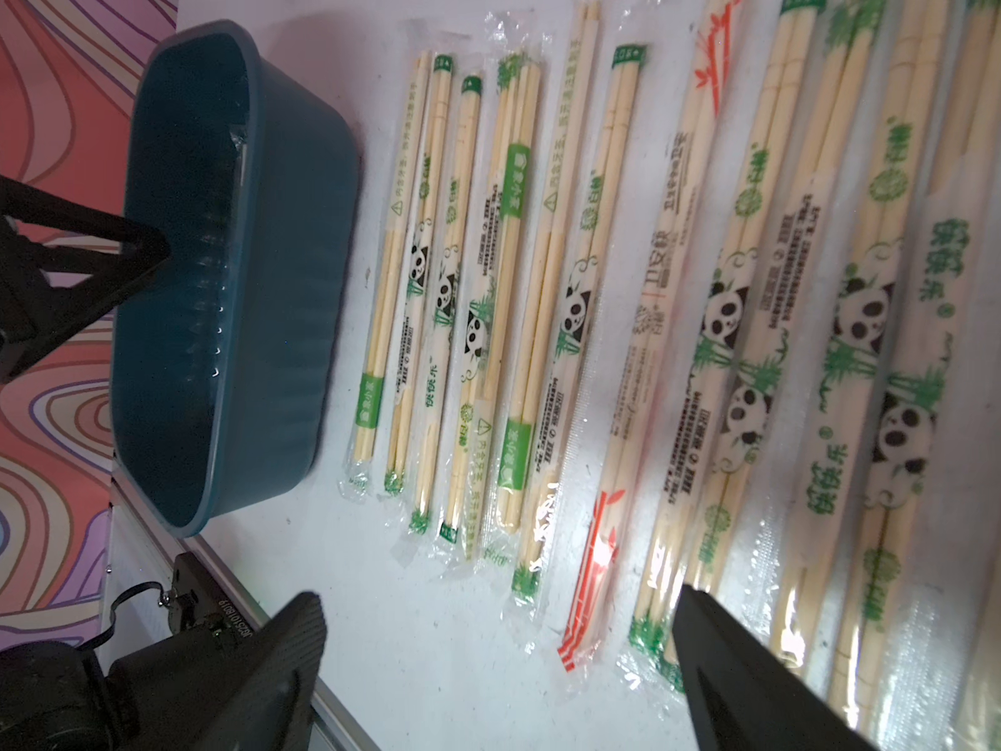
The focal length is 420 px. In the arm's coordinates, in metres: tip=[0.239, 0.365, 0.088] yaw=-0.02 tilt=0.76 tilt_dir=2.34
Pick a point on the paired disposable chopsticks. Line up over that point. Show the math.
Paired disposable chopsticks: at (574, 312)
Going straight down, the gripper lands at: (616, 534)
Offset right in the image ~ -0.017 m
Offset up in the image ~ 0.077 m
Image right, in the arm's axes = (cos(yaw), sin(yaw)) = (cos(-0.02), sin(-0.02)) = (1.000, -0.020)
Image up, in the arm's axes = (-sin(yaw), cos(yaw)) = (0.020, 1.000)
Move = offset right * image right + offset up * image up = -0.017 * (1.000, -0.020) + 0.077 * (0.020, 1.000) = (-0.015, 0.077) m
Target = tip + move = (0.239, 0.365) + (-0.015, 0.077) = (0.224, 0.442) m
Distance to move = sqrt((-0.015)**2 + 0.077**2) = 0.078 m
Lined up already (within 0.02 m)? 0.078 >= 0.02, so no
